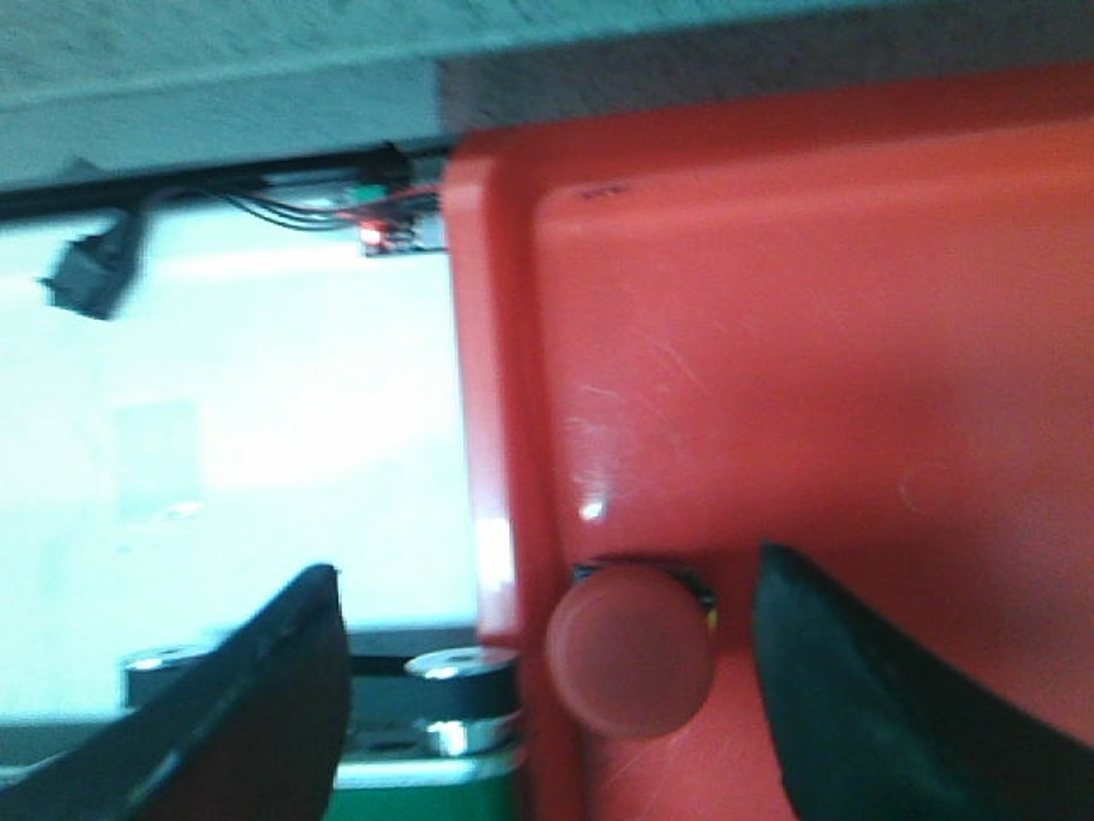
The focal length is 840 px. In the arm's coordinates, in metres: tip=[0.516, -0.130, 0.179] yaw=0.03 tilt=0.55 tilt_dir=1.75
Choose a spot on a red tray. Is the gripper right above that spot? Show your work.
Red tray: pixel (795, 320)
Spot straight below the gripper: (591, 593)
Gap right in the picture: about 0.062 m
Gap up in the picture: about 0.079 m
Picture right, in the arm's axes = (cos(yaw), sin(yaw)) = (cos(0.03), sin(0.03)) = (1.000, 0.030)
Picture up, in the arm's axes = (-sin(yaw), cos(yaw)) = (-0.030, 1.000)
Move = gap right * picture right + gap up * picture up = 0.062 * (1.000, 0.030) + 0.079 * (-0.030, 1.000) = (0.060, 0.081) m
New position = tip + move = (0.516, -0.130) + (0.060, 0.081) = (0.576, -0.049) m
Distance to move = sqrt(0.060^2 + 0.081^2) = 0.101 m
Lined up (within 0.02 m)? 0.101 >= 0.02, so no
